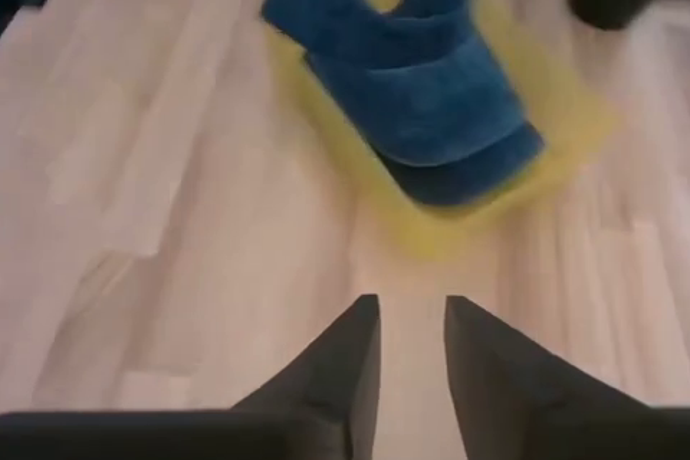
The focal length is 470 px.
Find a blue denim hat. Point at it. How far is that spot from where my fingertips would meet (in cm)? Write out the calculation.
Where the fingertips would meet: at (419, 314), depth ≈ 10.9 cm
Blue denim hat: at (403, 65), depth ≈ 34.7 cm
Ahead = object depth - fingertip depth = 34.7 - 10.9 = 23.8 cm
Right of the fingertips ≈ 1.1 cm
Down from the fingertips ≈ -14.5 cm
Total distance = √(ahead² + right² + down²) = √(23.8² + 1.1² + (-14.5)²) = 27.9 cm
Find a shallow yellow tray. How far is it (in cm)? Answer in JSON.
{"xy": [569, 117], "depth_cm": 38.2}
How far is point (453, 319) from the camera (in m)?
0.10
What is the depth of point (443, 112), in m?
0.35
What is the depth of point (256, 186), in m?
0.37
